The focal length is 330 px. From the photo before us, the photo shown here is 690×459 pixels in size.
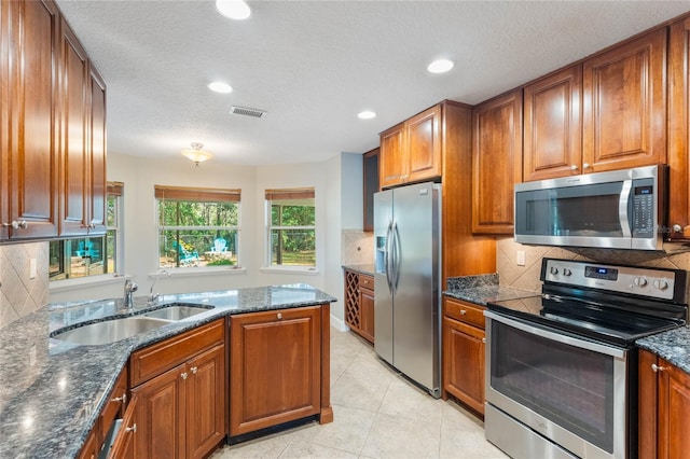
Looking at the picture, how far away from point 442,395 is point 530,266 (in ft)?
4.11

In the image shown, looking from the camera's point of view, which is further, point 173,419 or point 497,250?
point 497,250

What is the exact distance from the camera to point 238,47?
5.88ft

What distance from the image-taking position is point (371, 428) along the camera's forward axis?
2.33 meters

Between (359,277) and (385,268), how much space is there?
852 mm

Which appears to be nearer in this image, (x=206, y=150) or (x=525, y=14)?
(x=525, y=14)

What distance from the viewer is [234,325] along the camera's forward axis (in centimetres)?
207

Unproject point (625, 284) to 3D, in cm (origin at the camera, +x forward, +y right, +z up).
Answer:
(190, 161, -32)

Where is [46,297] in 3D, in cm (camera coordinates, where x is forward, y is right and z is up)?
(236, -212, -49)

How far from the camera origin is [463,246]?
271 centimetres

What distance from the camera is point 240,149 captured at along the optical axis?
4.12m

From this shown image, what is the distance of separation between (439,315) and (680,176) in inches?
65.7

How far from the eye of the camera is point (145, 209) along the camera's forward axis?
15.2ft

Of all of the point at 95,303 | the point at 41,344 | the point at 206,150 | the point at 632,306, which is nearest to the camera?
the point at 41,344

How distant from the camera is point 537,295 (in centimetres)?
240

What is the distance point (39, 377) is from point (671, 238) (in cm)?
273

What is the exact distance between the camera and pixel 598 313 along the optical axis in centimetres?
190

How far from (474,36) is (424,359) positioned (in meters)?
2.32

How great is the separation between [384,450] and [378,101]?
2448mm

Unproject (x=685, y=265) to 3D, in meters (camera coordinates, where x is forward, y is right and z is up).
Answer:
(1.81, 1.86, -0.20)

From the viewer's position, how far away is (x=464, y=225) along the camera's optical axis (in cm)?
270

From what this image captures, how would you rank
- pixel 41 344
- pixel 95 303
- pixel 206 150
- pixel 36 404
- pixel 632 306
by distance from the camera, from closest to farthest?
pixel 36 404 < pixel 41 344 < pixel 632 306 < pixel 95 303 < pixel 206 150

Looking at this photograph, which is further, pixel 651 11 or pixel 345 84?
pixel 345 84
